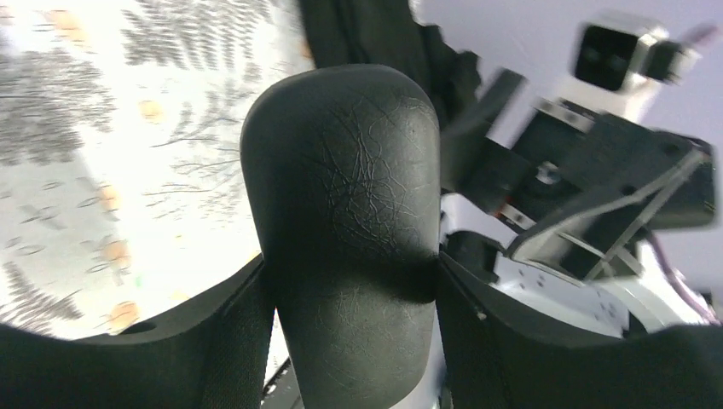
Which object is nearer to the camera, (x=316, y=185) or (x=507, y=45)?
(x=316, y=185)

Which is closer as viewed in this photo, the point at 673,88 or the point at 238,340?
the point at 238,340

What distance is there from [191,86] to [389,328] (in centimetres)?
23.2

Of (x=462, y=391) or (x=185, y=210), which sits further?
(x=185, y=210)

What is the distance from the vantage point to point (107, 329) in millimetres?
227

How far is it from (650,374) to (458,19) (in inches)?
28.25

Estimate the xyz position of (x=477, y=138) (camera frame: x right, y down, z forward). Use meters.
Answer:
(0.085, -0.052, 0.273)

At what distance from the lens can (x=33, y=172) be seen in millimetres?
191

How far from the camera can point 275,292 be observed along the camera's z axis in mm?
124

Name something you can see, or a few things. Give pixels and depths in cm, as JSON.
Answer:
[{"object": "case", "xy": [341, 213], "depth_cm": 10.9}]

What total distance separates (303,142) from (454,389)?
8.7cm

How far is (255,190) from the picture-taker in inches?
4.27

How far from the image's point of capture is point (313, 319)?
0.396 ft

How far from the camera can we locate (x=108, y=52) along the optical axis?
0.216 m

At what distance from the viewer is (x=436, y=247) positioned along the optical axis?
5.05 inches

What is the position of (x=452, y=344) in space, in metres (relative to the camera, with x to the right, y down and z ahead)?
(0.028, 0.043, 0.114)

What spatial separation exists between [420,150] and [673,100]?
673 mm

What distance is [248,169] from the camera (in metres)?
0.107
